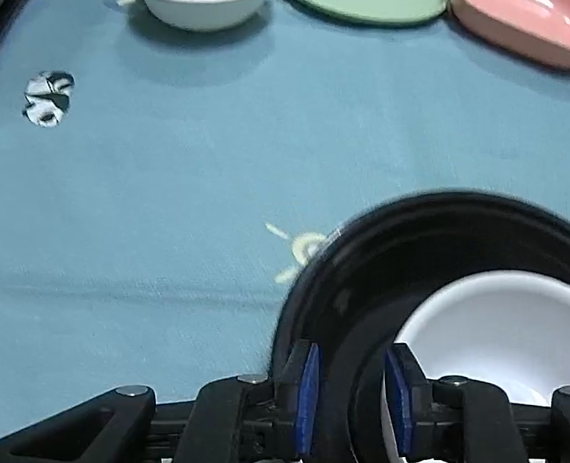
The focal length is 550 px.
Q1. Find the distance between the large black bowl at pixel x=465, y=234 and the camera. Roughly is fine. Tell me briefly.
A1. Roughly 21 cm from the viewpoint.

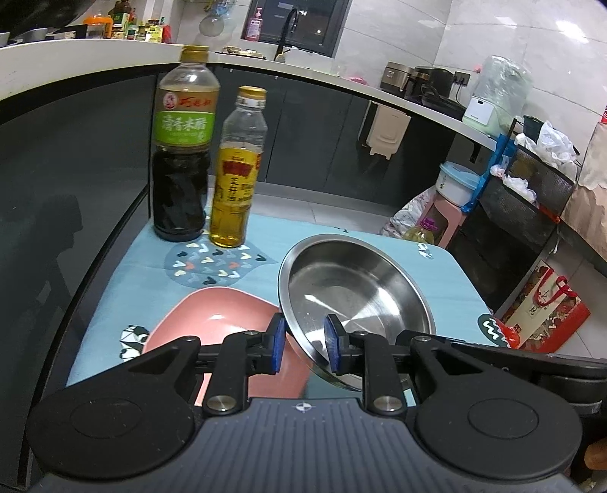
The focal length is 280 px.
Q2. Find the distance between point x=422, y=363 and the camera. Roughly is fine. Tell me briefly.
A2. Roughly 8 cm from the viewpoint.

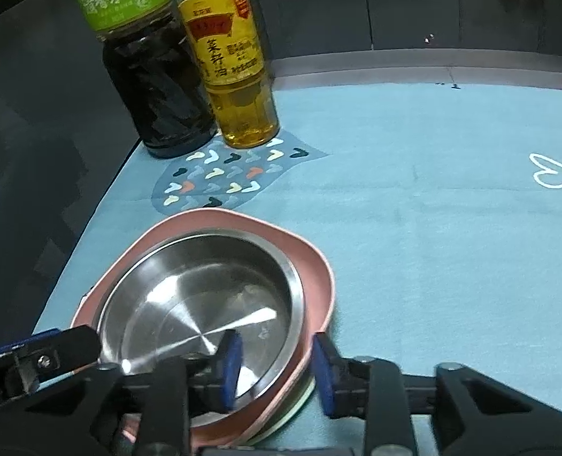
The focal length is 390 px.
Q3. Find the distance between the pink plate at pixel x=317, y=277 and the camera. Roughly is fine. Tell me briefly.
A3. Roughly 18 cm from the viewpoint.

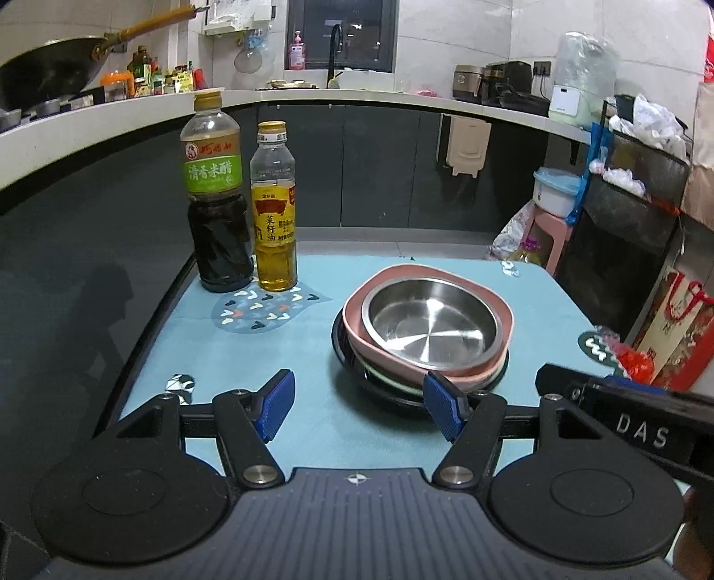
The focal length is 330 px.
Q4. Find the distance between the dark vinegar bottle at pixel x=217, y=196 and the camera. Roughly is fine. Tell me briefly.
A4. Roughly 34 cm from the viewpoint.

